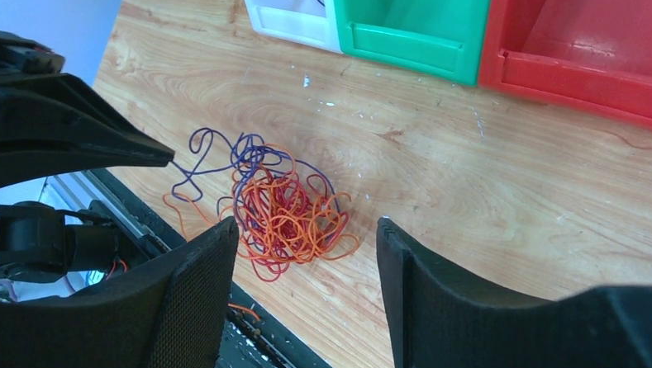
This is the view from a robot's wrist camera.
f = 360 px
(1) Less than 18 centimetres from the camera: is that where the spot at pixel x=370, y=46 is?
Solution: nope
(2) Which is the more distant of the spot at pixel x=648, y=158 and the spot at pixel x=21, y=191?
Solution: the spot at pixel x=21, y=191
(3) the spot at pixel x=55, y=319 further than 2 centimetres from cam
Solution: yep
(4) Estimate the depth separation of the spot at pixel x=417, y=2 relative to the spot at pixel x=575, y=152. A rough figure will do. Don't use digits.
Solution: seven centimetres
